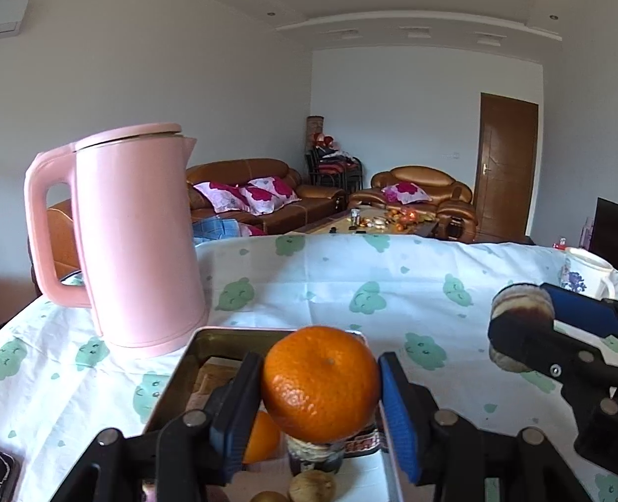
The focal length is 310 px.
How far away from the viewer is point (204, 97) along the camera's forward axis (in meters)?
2.743

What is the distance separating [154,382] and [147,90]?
2789mm

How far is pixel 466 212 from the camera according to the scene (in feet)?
10.259

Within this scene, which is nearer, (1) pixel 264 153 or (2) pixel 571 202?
(2) pixel 571 202

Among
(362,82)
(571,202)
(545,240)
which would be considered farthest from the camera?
(362,82)

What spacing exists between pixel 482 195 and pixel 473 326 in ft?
13.848

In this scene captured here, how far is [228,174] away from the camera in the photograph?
290.5 cm

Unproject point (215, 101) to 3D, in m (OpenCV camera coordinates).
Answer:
(-1.006, -1.631, 2.894)

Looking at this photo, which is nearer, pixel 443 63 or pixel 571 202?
pixel 571 202

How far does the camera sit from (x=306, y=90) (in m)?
4.350

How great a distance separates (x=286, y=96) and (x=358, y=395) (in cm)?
451.9

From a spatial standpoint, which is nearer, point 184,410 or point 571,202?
point 184,410

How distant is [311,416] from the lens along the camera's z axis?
89 millimetres

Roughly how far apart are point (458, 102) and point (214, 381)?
15.007 feet

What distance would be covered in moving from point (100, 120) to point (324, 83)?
11.611ft

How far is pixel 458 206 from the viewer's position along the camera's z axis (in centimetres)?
328.1

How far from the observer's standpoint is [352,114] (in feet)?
14.133

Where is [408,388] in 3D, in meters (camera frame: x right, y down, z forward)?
(0.032, 0.044, 0.086)

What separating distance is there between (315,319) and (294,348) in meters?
0.252

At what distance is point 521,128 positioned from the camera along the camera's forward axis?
3250 mm

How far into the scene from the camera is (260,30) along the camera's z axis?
3.181 m

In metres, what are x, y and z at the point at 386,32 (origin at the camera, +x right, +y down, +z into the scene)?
(1.023, -3.076, 3.317)

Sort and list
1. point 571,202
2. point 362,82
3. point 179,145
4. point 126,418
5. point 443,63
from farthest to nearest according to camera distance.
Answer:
point 362,82 → point 443,63 → point 571,202 → point 179,145 → point 126,418
